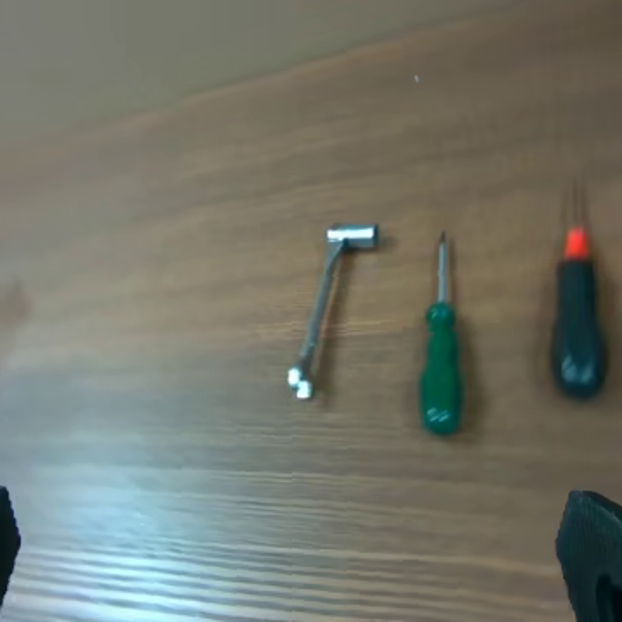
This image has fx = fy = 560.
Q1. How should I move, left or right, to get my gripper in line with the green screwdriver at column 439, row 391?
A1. right

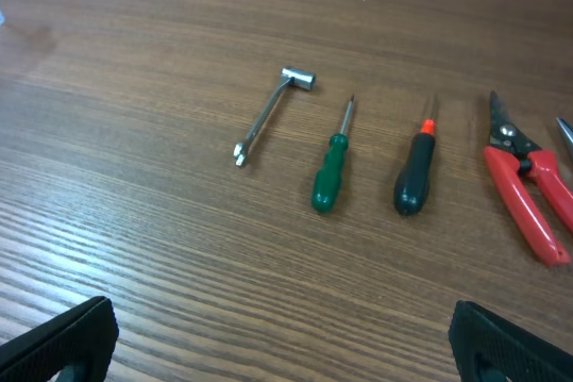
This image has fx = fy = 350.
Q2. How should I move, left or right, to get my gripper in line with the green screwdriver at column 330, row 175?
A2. right

